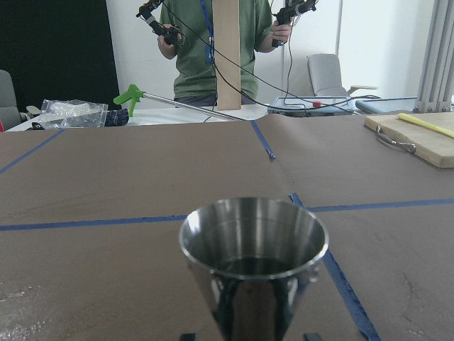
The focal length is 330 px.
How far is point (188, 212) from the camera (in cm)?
35.4
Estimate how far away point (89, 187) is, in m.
0.422
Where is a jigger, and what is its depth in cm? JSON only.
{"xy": [254, 250], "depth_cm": 12.7}
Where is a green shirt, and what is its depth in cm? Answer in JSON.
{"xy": [196, 81], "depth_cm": 156.4}
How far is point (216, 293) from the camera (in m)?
0.101
